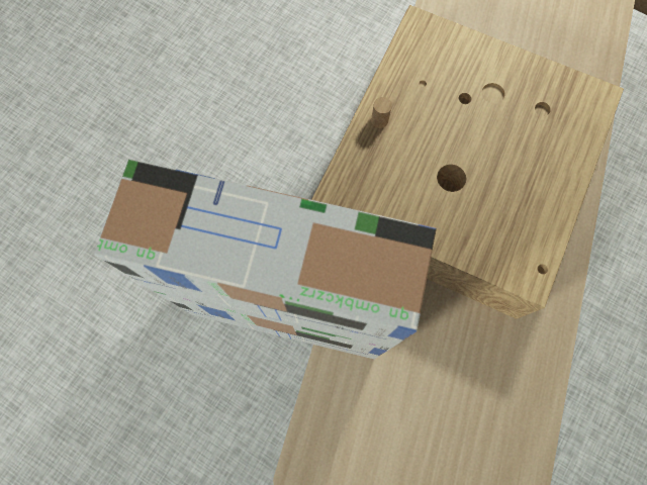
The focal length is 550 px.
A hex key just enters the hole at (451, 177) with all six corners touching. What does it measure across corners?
around 1 inch
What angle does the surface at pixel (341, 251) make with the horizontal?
around 0°
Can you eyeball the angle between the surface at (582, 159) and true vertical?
around 90°
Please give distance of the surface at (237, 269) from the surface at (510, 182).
around 11 inches
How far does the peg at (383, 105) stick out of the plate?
around 1 inch
